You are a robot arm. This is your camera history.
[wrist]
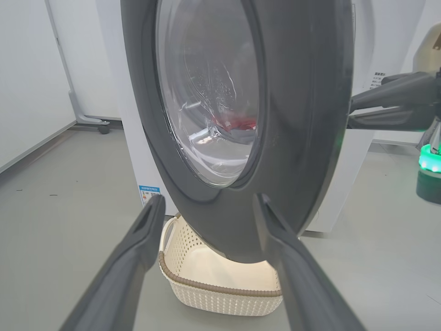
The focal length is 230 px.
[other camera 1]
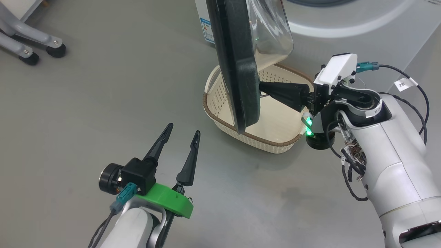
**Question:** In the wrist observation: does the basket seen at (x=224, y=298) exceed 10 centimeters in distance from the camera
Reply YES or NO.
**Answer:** YES

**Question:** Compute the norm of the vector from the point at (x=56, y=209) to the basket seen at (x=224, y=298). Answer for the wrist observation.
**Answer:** Roughly 50.3 centimeters in a straight line.

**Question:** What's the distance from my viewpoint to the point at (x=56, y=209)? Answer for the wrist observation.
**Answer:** Roughly 56.4 centimeters from the viewpoint.

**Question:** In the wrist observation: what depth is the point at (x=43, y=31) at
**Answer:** That's 83.3 centimeters.

